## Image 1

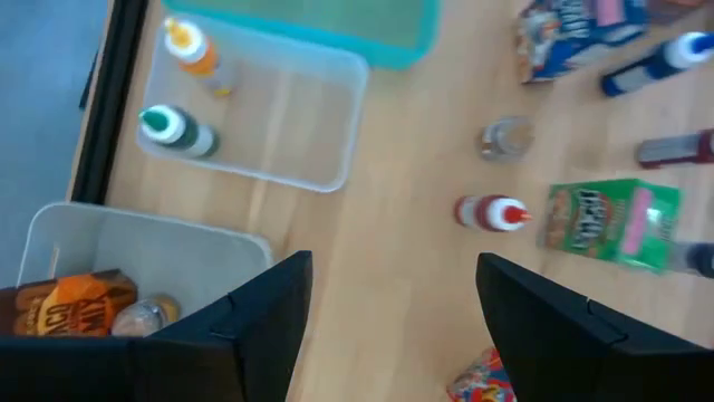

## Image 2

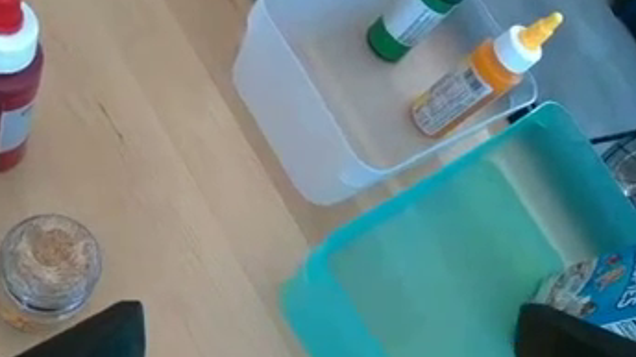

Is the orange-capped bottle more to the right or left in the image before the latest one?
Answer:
Left
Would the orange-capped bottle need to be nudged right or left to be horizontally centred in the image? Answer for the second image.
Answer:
Left
